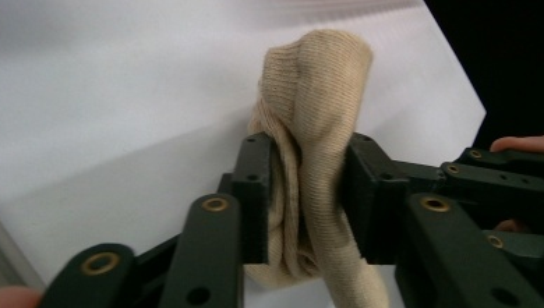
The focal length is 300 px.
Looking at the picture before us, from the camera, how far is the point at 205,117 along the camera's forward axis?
0.12 meters

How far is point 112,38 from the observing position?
104mm

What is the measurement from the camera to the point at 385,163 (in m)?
0.08

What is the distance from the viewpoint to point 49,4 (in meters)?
0.10

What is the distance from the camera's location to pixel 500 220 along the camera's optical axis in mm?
124

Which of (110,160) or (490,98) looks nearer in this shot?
(110,160)

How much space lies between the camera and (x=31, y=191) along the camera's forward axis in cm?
7.7

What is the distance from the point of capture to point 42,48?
0.09 metres

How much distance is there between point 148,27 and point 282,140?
2.70 inches

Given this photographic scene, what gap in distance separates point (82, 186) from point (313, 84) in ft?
0.23

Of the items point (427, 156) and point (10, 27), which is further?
point (427, 156)

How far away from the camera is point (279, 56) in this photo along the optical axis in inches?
3.79

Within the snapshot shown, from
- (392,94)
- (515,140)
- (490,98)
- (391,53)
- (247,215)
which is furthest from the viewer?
(490,98)

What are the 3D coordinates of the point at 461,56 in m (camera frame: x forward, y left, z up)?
(0.459, -0.290, 0.150)

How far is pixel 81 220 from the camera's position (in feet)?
0.27

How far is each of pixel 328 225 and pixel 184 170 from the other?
51 millimetres

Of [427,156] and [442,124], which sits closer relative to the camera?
[427,156]

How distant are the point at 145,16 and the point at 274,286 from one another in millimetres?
109

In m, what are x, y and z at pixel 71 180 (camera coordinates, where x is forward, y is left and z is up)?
(0.083, 0.055, -0.007)

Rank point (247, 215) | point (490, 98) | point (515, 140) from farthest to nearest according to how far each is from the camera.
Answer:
point (490, 98) → point (515, 140) → point (247, 215)

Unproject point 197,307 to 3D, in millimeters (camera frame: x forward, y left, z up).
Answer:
(45, 11, -23)

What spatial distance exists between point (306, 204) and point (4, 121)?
0.277 feet

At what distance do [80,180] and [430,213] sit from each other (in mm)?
90
